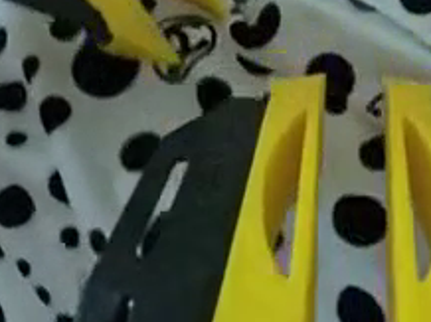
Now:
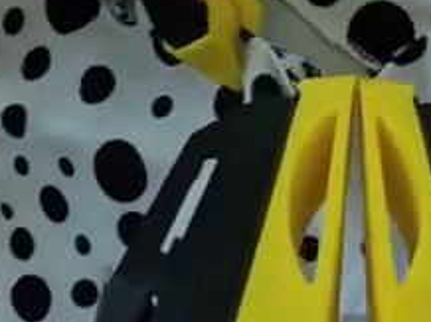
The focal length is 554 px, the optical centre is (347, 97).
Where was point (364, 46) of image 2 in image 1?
out of view
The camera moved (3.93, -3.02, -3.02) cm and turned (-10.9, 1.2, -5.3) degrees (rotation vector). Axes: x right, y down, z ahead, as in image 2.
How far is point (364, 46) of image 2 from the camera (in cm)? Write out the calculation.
Same point in image 1: out of view, so can't triangulate
Depth by eye ~ 22.2 cm
